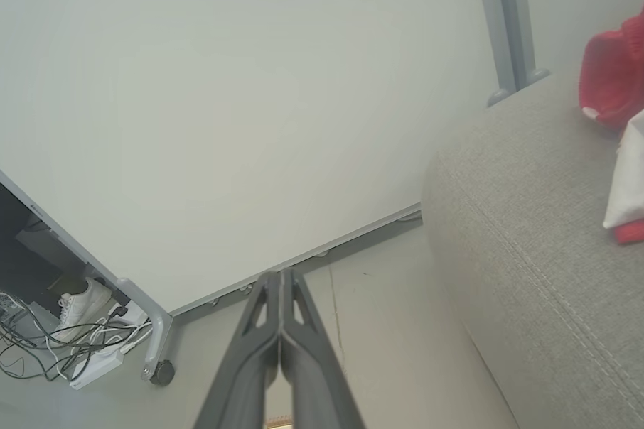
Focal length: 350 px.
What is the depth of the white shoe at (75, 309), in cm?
135.3
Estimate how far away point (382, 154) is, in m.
0.729
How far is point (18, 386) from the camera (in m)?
1.345
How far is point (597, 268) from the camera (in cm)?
21.8
